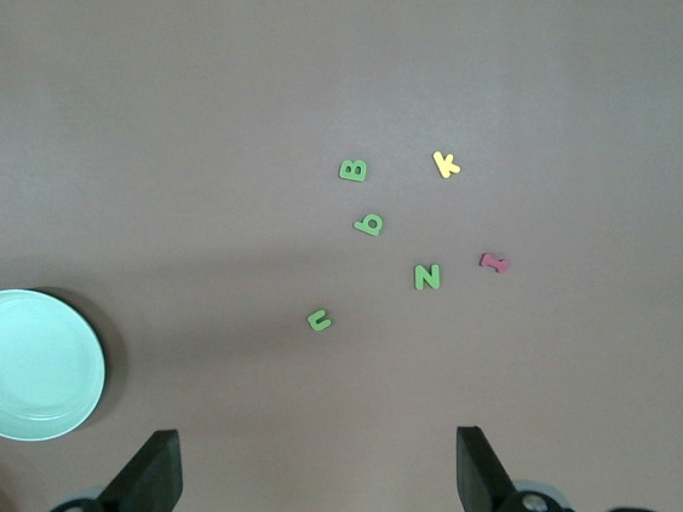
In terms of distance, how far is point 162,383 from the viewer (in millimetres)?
613

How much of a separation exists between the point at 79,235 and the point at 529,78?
0.58 m

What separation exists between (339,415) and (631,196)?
46.8cm

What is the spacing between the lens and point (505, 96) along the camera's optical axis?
1.845 ft

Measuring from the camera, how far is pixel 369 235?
0.59 metres

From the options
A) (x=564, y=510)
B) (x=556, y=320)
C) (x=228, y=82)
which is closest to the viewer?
(x=564, y=510)

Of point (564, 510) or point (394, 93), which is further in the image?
point (394, 93)

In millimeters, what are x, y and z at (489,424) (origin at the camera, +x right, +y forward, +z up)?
(200, 621, -227)

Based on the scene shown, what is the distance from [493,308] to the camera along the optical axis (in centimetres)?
59.8

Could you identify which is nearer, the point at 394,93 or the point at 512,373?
the point at 394,93

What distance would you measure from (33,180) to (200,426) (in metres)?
0.37

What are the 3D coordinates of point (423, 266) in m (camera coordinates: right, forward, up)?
(0.103, 0.589, -0.014)

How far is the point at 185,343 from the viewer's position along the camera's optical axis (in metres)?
0.61

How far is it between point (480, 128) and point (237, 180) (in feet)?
0.99

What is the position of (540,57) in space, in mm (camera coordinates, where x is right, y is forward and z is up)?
(238, 556, 237)

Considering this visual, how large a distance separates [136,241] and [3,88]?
23.4 cm

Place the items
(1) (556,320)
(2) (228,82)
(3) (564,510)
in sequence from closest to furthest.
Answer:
(3) (564,510) < (2) (228,82) < (1) (556,320)

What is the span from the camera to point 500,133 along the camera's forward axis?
0.57 meters

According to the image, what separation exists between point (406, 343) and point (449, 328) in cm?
5.9

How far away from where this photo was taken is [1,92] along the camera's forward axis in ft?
1.85

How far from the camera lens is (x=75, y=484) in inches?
24.97

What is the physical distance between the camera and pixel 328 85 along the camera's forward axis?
56.2 cm
